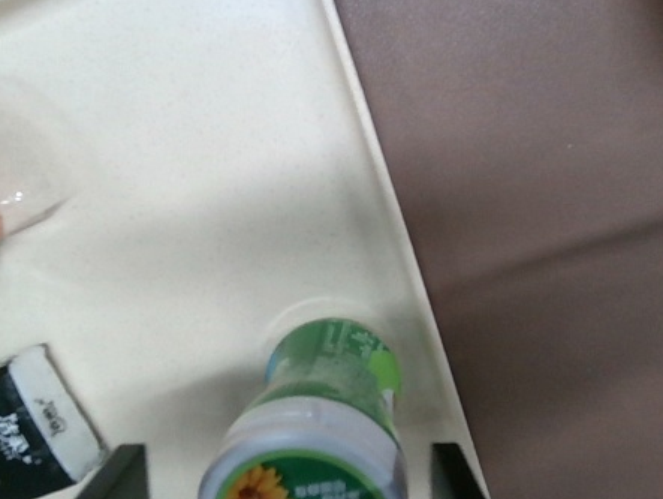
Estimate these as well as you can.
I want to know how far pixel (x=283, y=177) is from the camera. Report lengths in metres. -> 0.205 metres
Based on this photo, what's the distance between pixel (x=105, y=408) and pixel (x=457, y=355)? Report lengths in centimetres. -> 14.4 centimetres
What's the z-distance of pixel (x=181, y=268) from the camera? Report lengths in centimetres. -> 21.8 centimetres
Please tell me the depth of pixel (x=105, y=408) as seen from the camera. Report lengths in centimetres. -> 23.5 centimetres
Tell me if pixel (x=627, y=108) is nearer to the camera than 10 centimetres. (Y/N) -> N
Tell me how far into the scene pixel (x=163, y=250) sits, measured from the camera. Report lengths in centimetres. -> 21.7 centimetres
